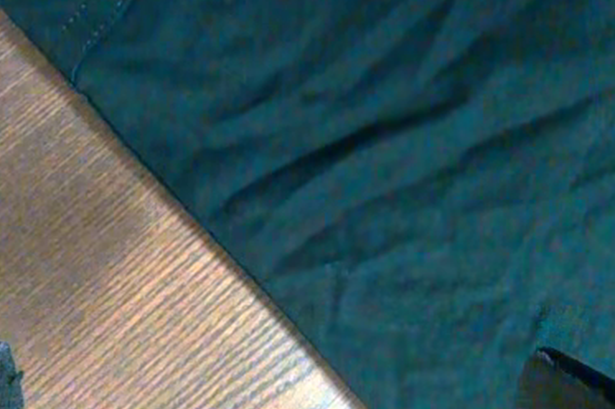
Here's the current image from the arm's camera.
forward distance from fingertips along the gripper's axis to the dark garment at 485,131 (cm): 12.5
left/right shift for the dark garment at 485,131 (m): right by 0.084
